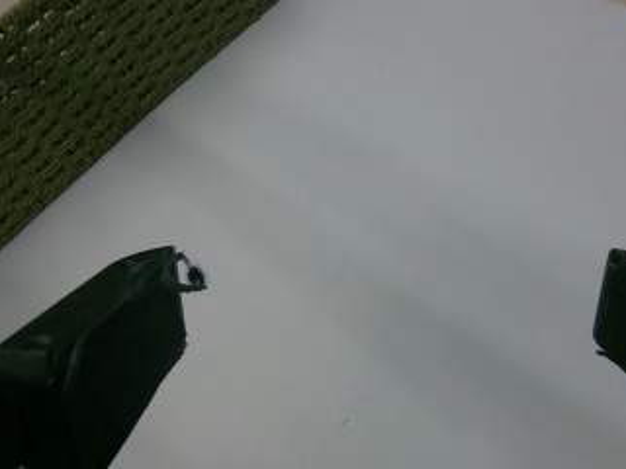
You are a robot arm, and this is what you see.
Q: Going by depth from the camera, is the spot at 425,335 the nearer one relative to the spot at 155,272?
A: No.
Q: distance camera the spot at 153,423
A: 27.0 centimeters.
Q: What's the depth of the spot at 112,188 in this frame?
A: 36.4 centimeters.
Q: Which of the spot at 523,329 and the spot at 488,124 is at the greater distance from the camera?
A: The spot at 488,124.
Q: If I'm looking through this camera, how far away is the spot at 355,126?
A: 33.2 centimeters.
